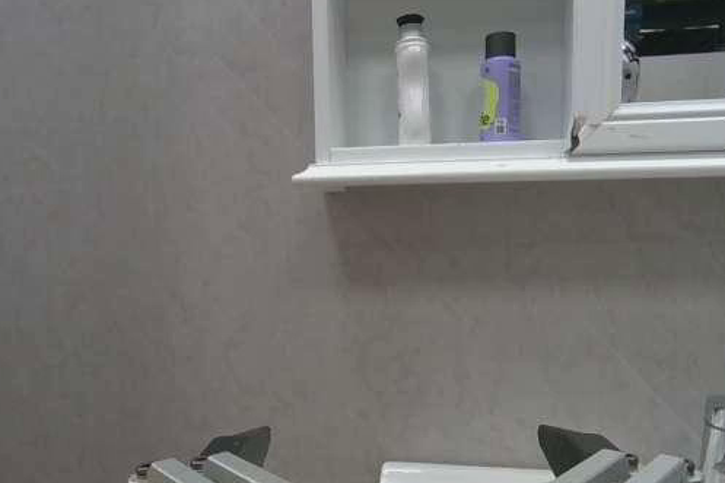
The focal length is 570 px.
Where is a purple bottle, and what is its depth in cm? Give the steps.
Pixel: (501, 70)
Edge pixels: (501, 32), (501, 140)
Size in pixels = 140 - 32 = 108 px
Physical size: about 11.4 cm
Depth = focal length * physical size / size in pixels = 570 * 11.4 / 108 = 60.2 cm
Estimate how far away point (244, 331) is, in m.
0.779
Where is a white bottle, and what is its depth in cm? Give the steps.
Pixel: (413, 45)
Edge pixels: (410, 13), (415, 143)
Size in pixels = sqrt((415 - 410)^2 + (143 - 13)^2) = 130 px
Physical size: about 14.2 cm
Depth = focal length * physical size / size in pixels = 570 * 14.2 / 130 = 62.3 cm
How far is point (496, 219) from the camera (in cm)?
70.0
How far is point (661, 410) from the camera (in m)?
0.697
